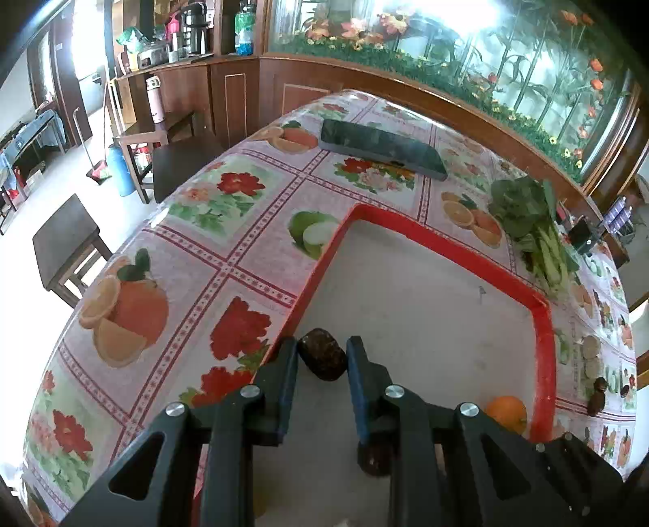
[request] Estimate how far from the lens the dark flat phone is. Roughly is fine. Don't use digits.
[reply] two hundred sixty-five millimetres
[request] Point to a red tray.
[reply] (446, 247)
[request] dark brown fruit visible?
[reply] yes
